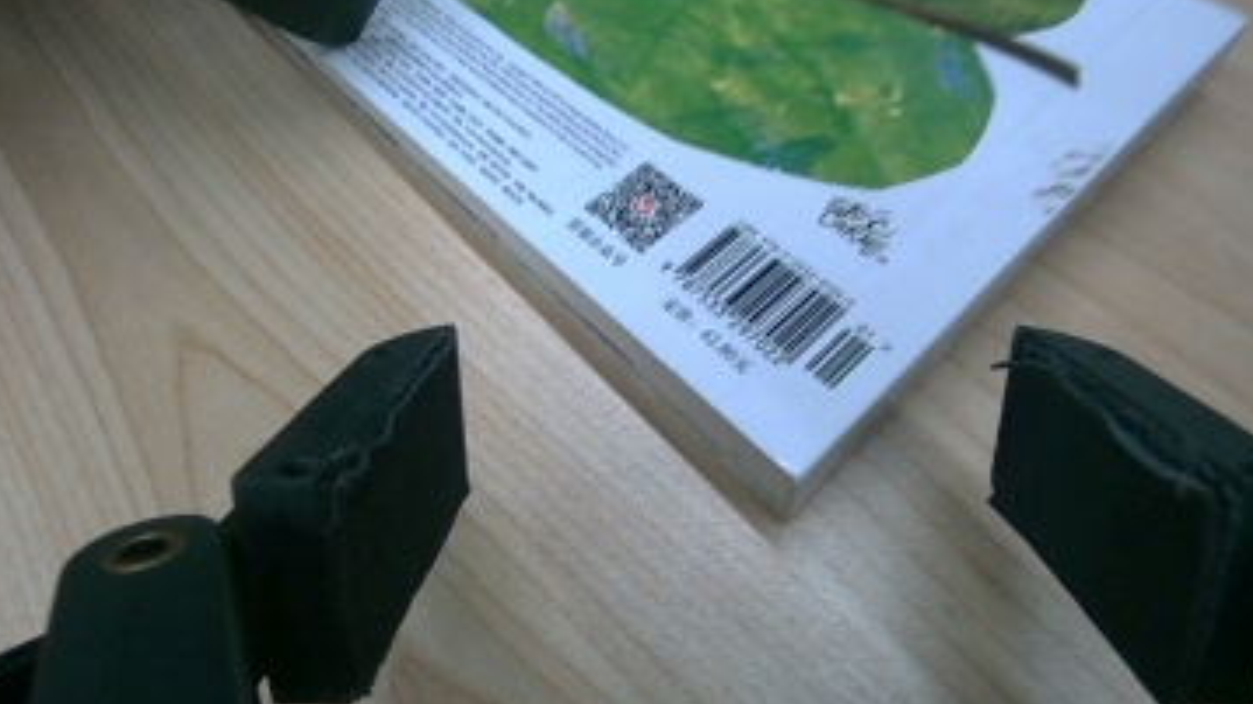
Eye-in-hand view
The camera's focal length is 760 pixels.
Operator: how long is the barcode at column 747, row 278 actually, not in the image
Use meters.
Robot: 0.022 meters
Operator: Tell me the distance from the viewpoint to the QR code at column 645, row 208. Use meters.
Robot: 0.126 meters
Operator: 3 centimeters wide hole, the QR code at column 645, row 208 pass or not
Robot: Yes
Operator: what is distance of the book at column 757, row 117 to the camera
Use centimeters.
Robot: 13.5 centimeters
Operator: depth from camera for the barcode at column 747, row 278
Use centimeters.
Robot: 11.7 centimeters
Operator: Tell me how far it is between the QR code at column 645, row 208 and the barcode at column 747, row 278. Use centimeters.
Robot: 2.2 centimeters
